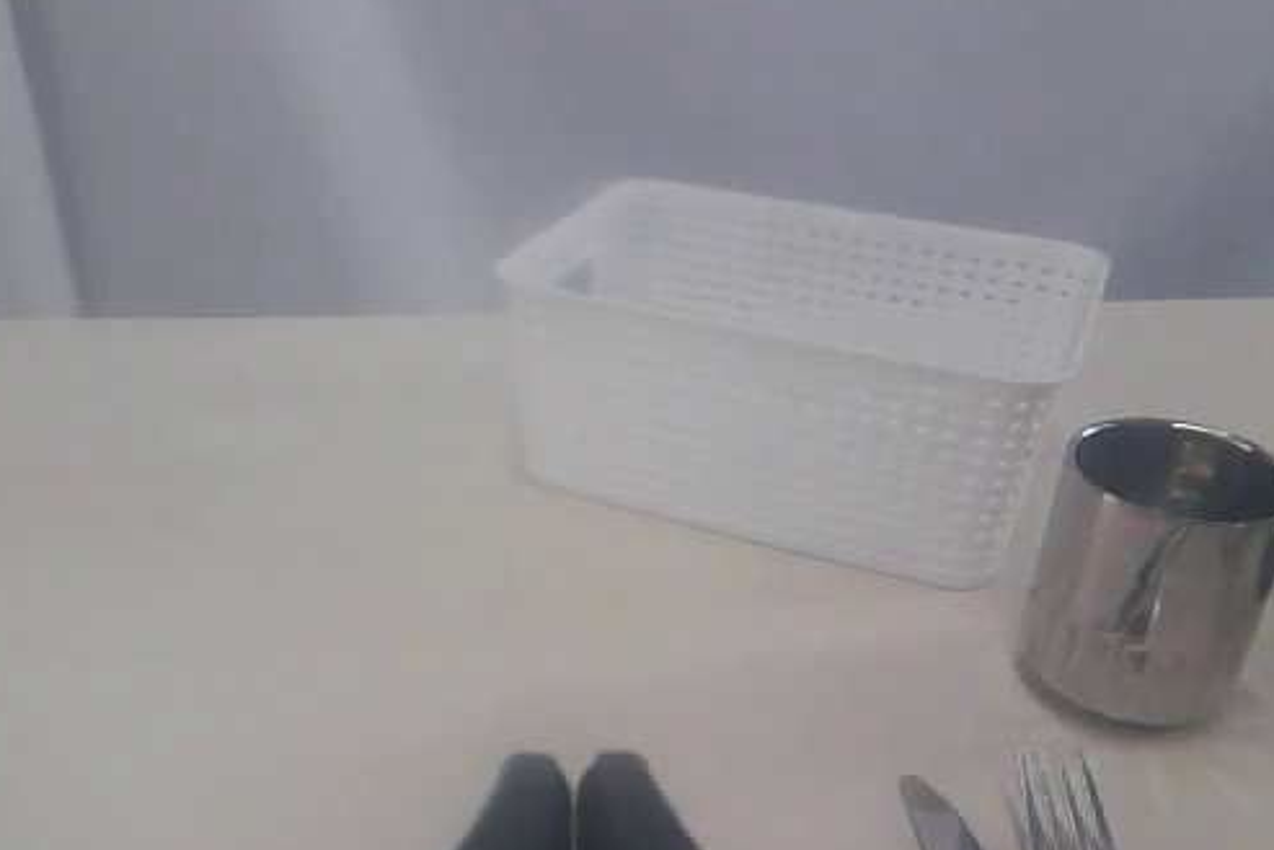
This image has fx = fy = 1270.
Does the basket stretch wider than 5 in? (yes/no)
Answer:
yes
